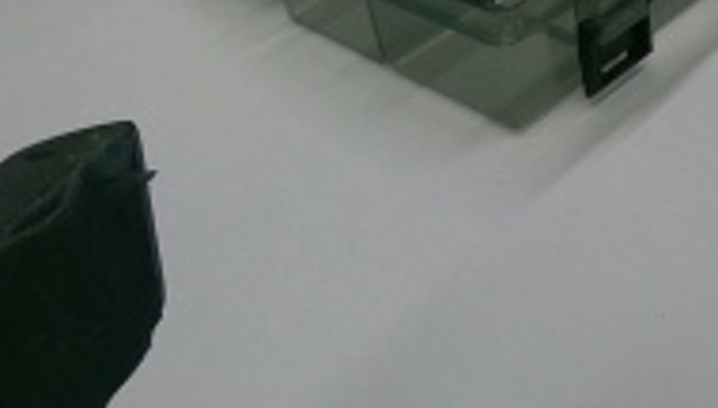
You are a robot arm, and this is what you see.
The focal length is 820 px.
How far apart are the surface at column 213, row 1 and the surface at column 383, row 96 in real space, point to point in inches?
4.7 inches
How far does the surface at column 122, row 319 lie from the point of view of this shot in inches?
3.4 inches
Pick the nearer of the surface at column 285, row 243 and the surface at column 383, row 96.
The surface at column 285, row 243
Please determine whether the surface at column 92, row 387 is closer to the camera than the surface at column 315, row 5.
Yes
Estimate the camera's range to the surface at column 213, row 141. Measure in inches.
11.0 inches
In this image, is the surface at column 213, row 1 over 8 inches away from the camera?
Yes
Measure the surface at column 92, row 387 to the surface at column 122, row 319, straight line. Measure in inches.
0.3 inches
